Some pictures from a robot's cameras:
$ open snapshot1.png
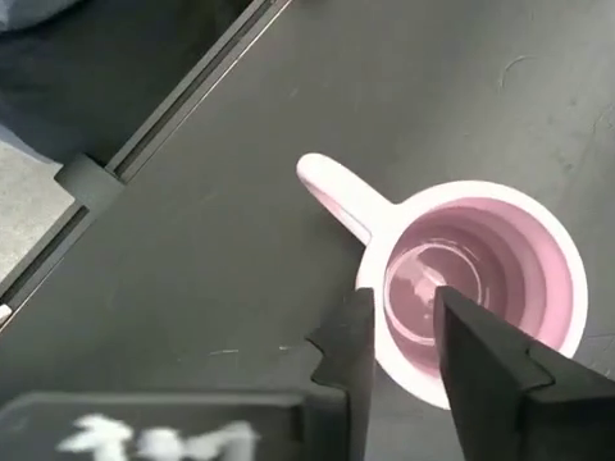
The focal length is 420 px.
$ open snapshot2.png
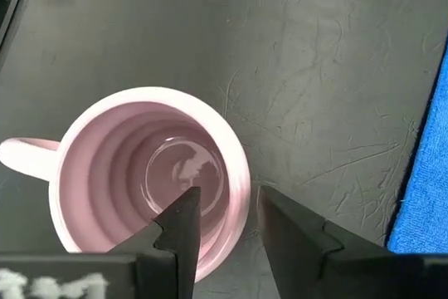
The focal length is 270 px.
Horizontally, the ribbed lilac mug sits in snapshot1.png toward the right.
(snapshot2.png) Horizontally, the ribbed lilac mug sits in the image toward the left.
